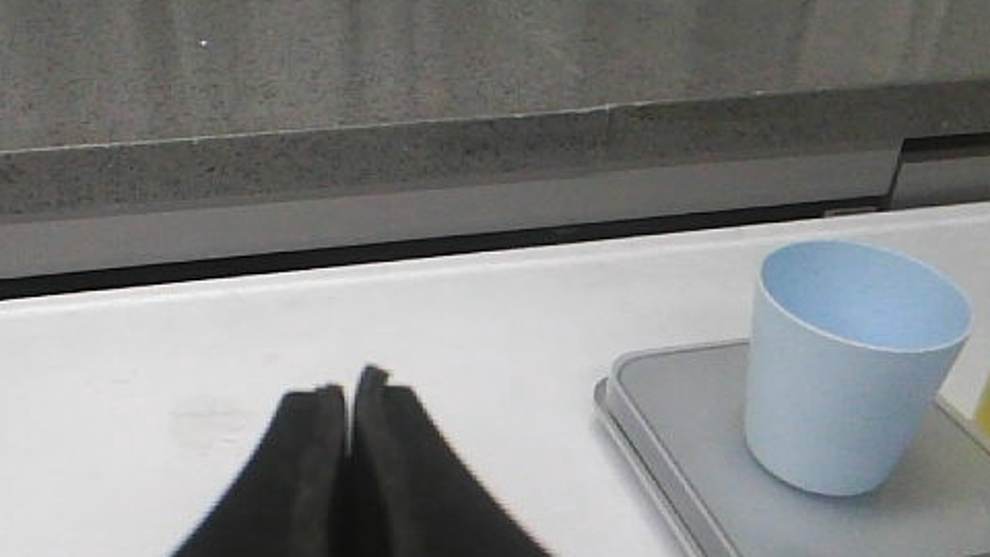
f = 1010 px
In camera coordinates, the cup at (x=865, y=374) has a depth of 0.365 m.
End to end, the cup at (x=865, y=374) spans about 0.100 m.
